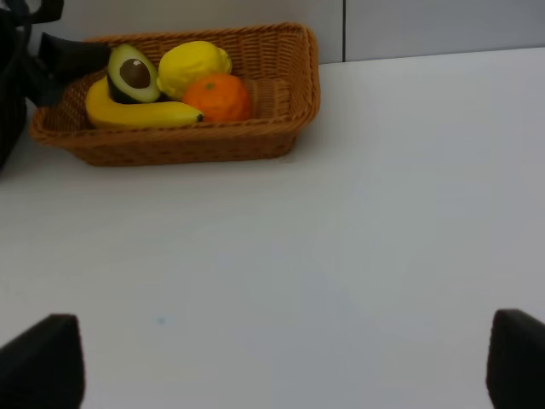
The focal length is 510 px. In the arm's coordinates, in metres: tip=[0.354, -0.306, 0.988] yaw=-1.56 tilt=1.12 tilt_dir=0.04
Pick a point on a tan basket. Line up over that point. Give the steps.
Tan basket: at (179, 141)
Spot straight below the gripper: below the image
Offset right in the image: about -0.108 m
Offset up in the image: about 0.329 m
Image right, in the arm's axes = (cos(yaw), sin(yaw)) = (cos(-1.56), sin(-1.56)) = (0.011, -1.000)
Image up, in the arm's axes = (-sin(yaw), cos(yaw)) = (1.000, 0.011)
Move = offset right * image right + offset up * image up = -0.108 * (0.011, -1.000) + 0.329 * (1.000, 0.011) = (0.328, 0.112) m
Goal = tip + move = (0.354, -0.306) + (0.328, 0.112) = (0.682, -0.194) m
Length of the move = sqrt(0.328^2 + 0.112^2) = 0.347 m
Already lined up (within 0.02 m)? 0.347 >= 0.02, so no
